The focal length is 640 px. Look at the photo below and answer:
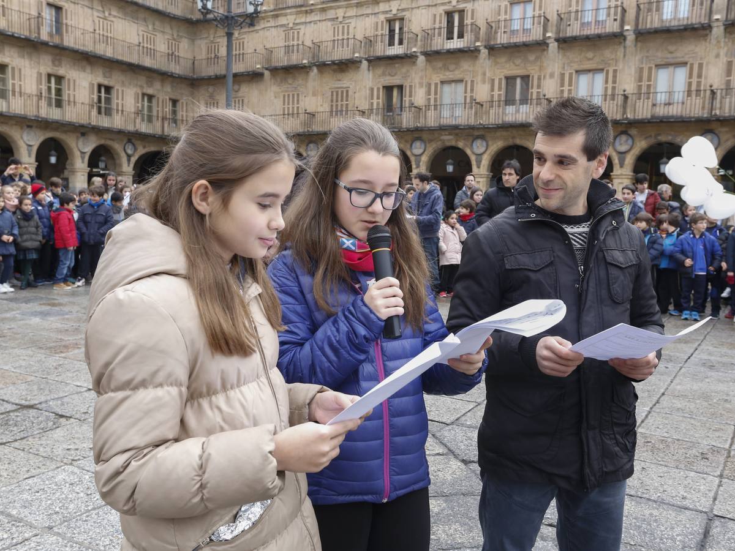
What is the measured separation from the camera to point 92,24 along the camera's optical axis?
2469cm

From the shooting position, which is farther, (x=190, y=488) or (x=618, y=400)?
(x=618, y=400)

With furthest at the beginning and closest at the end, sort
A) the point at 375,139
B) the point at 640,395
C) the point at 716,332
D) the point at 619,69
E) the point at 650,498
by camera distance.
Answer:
1. the point at 619,69
2. the point at 716,332
3. the point at 640,395
4. the point at 650,498
5. the point at 375,139

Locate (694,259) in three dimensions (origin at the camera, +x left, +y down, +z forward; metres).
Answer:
(-4.75, -0.24, 9.38)

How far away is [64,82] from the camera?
78.9 ft

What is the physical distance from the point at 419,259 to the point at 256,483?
920 mm

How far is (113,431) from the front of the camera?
3.51ft

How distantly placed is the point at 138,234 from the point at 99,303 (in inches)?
6.0

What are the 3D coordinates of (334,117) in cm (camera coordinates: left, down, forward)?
(132, -635, 2590)

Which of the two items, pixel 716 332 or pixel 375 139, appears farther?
pixel 716 332

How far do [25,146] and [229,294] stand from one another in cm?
2531

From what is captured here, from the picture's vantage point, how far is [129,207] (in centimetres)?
147

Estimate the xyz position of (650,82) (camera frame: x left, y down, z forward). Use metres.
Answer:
(-9.25, -6.29, 21.05)

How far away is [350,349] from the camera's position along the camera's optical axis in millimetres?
1533

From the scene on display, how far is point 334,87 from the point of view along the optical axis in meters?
25.8

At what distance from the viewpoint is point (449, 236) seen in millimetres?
10586

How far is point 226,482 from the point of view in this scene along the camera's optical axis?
1088mm

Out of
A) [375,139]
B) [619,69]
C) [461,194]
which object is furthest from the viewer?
[619,69]

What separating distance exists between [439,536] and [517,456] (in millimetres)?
1046

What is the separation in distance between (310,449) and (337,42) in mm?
26294

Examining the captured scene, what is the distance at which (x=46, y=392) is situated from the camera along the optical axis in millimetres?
4569

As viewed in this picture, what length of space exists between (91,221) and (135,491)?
424 inches

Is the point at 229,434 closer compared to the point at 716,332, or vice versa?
the point at 229,434
